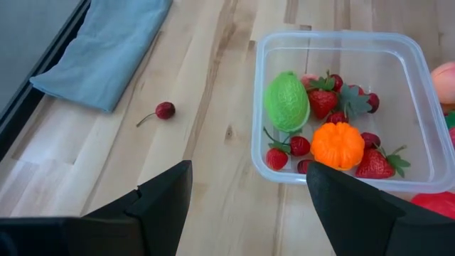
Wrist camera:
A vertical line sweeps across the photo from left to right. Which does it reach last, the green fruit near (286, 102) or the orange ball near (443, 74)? the orange ball
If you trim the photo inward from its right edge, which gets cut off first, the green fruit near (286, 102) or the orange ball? the orange ball
